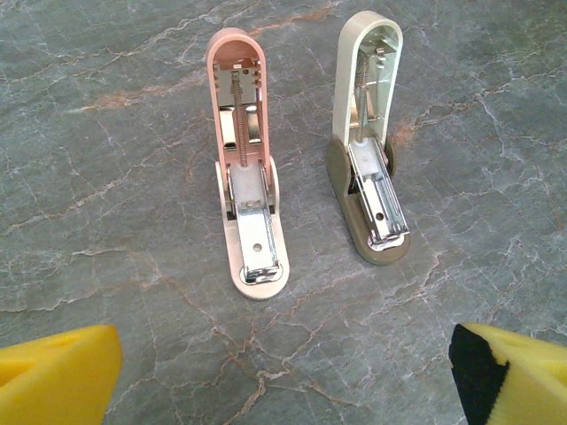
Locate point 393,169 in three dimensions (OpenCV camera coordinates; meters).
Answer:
(0.057, -0.022, 0.173)

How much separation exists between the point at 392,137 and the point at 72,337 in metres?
0.18

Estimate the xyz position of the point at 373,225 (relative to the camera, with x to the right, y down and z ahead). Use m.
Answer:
(0.045, 0.006, 0.167)

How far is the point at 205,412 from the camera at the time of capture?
0.15 meters

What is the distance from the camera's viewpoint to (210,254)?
0.17m

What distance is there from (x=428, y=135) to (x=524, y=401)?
0.17m

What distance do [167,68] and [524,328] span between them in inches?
9.32

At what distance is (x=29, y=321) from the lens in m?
0.15

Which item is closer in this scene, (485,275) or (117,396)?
(117,396)

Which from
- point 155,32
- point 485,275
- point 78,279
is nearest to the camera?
point 78,279

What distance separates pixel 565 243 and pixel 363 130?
0.437 feet

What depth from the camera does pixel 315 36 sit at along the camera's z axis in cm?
22.1

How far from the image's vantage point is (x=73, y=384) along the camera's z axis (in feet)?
0.25

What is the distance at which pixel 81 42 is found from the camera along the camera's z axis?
200 mm

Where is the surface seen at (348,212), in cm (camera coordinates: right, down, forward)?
(3.5, 0.0, 17.7)

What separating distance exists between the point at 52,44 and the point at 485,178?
260 mm

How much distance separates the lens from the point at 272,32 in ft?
0.72

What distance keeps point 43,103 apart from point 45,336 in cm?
12.1

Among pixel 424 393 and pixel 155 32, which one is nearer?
pixel 424 393

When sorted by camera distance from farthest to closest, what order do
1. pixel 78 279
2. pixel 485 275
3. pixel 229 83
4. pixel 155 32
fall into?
1. pixel 155 32
2. pixel 485 275
3. pixel 78 279
4. pixel 229 83

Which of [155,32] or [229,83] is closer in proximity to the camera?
[229,83]

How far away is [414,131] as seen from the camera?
20.5 centimetres

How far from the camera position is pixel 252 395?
0.15m
